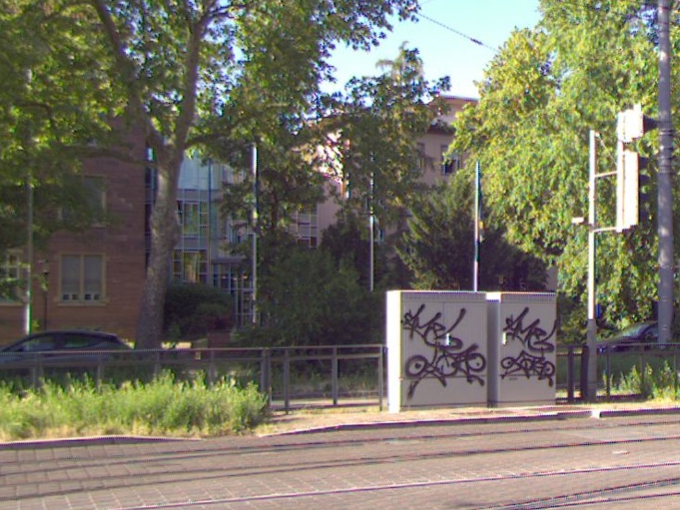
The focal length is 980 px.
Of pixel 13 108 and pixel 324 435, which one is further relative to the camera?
pixel 13 108

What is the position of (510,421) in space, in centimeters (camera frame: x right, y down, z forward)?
(220, 206, 1245)

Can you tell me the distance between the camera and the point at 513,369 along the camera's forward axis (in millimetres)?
14746

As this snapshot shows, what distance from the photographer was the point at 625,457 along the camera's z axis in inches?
365

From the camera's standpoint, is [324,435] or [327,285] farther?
[327,285]

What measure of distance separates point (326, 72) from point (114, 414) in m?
15.9

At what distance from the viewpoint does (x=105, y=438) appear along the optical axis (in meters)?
11.6

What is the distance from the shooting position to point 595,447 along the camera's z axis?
9920 millimetres

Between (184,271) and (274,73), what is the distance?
54.3 metres

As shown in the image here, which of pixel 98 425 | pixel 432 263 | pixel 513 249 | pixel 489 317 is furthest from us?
pixel 513 249

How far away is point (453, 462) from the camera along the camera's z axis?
30.0ft

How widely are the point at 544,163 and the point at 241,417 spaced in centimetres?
3776

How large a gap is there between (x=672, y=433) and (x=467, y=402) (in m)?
3.75

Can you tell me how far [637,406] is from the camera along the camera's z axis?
13752 mm

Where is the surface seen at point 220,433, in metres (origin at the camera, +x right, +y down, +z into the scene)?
(-1.34, 2.00, 11.85)

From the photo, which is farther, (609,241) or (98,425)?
(609,241)

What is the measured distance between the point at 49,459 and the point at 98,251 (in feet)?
160

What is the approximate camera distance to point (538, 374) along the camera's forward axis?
48.7ft

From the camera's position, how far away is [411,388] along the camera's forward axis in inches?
561

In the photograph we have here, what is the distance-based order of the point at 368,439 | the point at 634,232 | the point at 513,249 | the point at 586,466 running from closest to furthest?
the point at 586,466
the point at 368,439
the point at 634,232
the point at 513,249

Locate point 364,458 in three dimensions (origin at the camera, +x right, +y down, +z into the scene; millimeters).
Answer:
(270, 1920, 9692)

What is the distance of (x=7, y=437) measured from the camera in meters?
11.3

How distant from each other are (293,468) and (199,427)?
3105 mm
